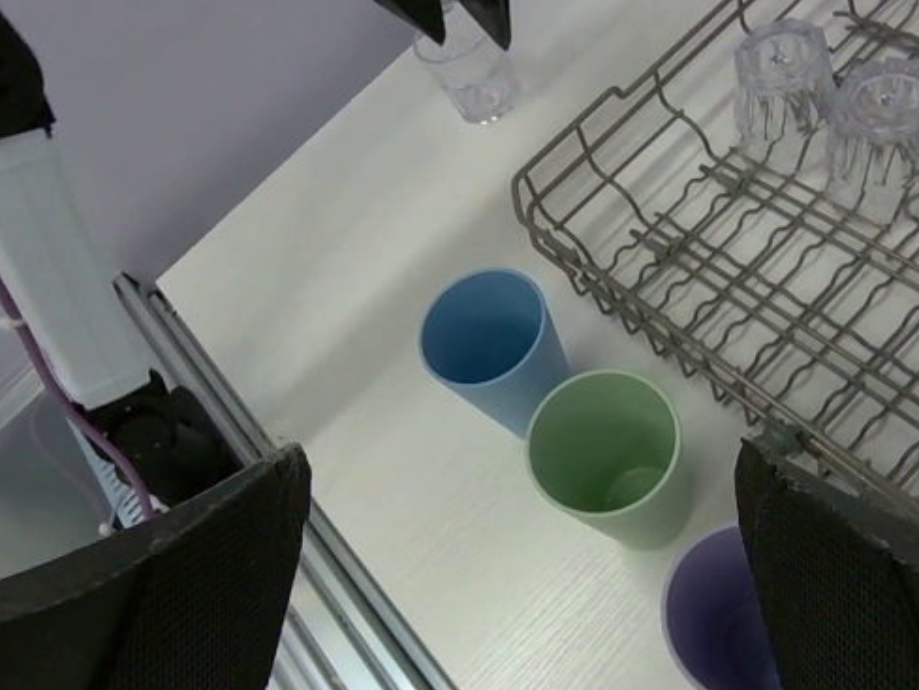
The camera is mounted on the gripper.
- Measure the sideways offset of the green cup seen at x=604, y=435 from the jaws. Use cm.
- I'd say 5.1 centimeters right.
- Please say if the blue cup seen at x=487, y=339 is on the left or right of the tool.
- It's left for the blue cup seen at x=487, y=339.
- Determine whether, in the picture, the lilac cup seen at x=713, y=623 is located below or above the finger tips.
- In the picture, the lilac cup seen at x=713, y=623 is below the finger tips.
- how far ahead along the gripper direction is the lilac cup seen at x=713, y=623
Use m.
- Looks like 0.077 meters.
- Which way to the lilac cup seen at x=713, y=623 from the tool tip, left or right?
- Pretty sure it's right.
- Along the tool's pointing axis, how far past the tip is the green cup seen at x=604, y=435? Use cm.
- Approximately 18.4 centimeters.
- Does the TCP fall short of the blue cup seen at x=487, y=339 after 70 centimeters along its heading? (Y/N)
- N
